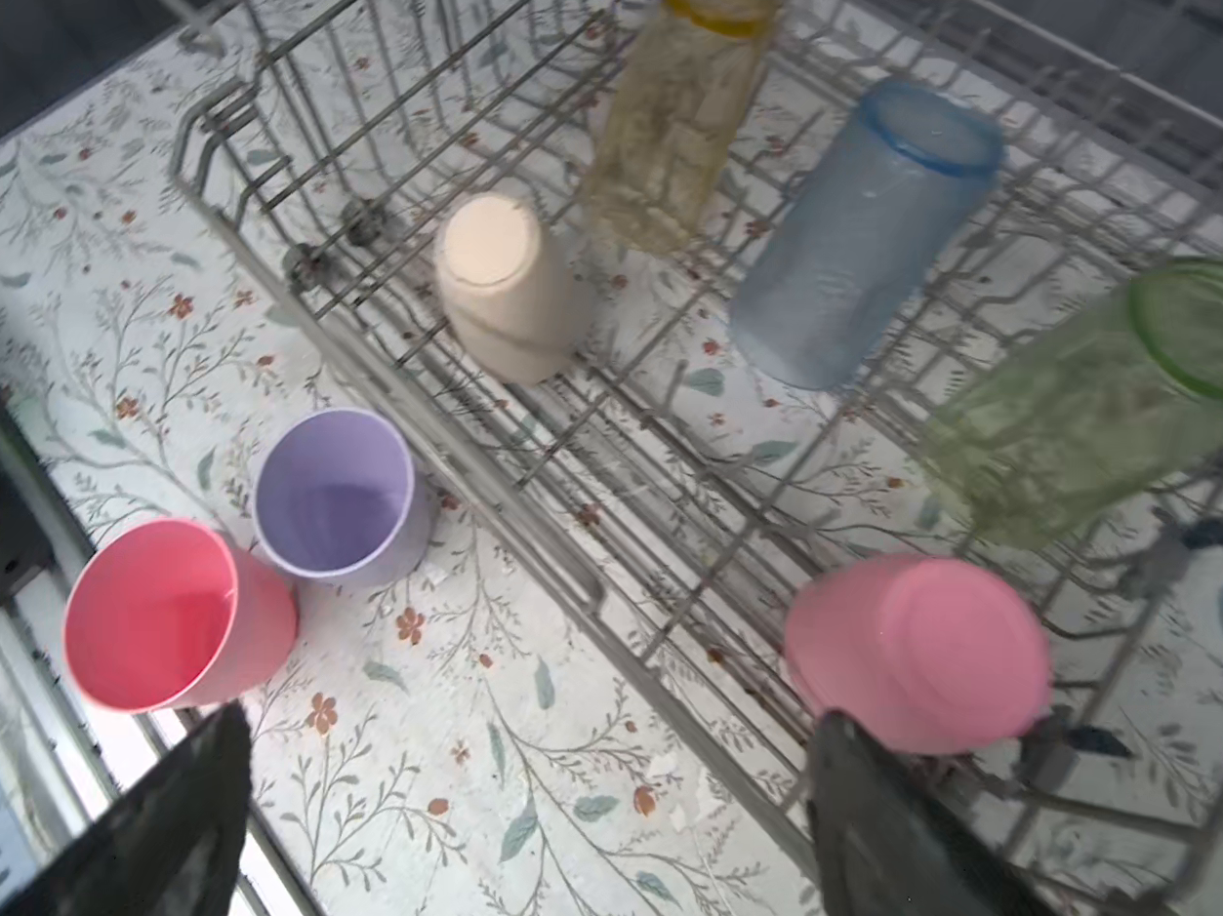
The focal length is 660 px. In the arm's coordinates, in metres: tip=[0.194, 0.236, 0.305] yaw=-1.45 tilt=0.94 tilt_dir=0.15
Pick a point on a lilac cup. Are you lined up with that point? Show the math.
Lilac cup: at (341, 493)
Going straight down, the gripper lands at: (558, 742)
Error right in the picture: about -0.126 m
Error up in the picture: about 0.121 m
Picture right, in the arm's axes = (cos(yaw), sin(yaw)) = (cos(-1.45), sin(-1.45)) = (0.121, -0.993)
Picture up, in the arm's axes = (-sin(yaw), cos(yaw)) = (0.993, 0.121)
Move = error right * picture right + error up * picture up = -0.126 * (0.121, -0.993) + 0.121 * (0.993, 0.121) = (0.105, 0.140) m
Goal = tip + move = (0.194, 0.236) + (0.105, 0.140) = (0.299, 0.376) m
Length of the move = sqrt(0.105^2 + 0.140^2) = 0.175 m
Lined up (within 0.02 m)? 0.175 >= 0.02, so no
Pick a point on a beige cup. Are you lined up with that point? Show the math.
Beige cup: at (503, 277)
Going straight down, the gripper lands at: (558, 742)
Error right in the picture: about -0.023 m
Error up in the picture: about 0.179 m
Picture right, in the arm's axes = (cos(yaw), sin(yaw)) = (cos(-1.45), sin(-1.45)) = (0.121, -0.993)
Picture up, in the arm's axes = (-sin(yaw), cos(yaw)) = (0.993, 0.121)
Move = error right * picture right + error up * picture up = -0.023 * (0.121, -0.993) + 0.179 * (0.993, 0.121) = (0.175, 0.044) m
Goal = tip + move = (0.194, 0.236) + (0.175, 0.044) = (0.369, 0.280) m
Length of the move = sqrt(0.175^2 + 0.044^2) = 0.180 m
Lined up (within 0.02 m)? 0.180 >= 0.02, so no
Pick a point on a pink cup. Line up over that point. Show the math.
Pink cup: at (913, 635)
Going straight down, the gripper lands at: (558, 742)
Error right in the picture: about 0.131 m
Error up in the picture: about 0.033 m
Picture right, in the arm's axes = (cos(yaw), sin(yaw)) = (cos(-1.45), sin(-1.45)) = (0.121, -0.993)
Picture up, in the arm's axes = (-sin(yaw), cos(yaw)) = (0.993, 0.121)
Move = error right * picture right + error up * picture up = 0.131 * (0.121, -0.993) + 0.033 * (0.993, 0.121) = (0.049, -0.126) m
Goal = tip + move = (0.194, 0.236) + (0.049, -0.126) = (0.243, 0.110) m
Length of the move = sqrt(0.049^2 + (-0.126)^2) = 0.135 m
Lined up to begin with (within 0.02 m)? 0.135 >= 0.02, so no
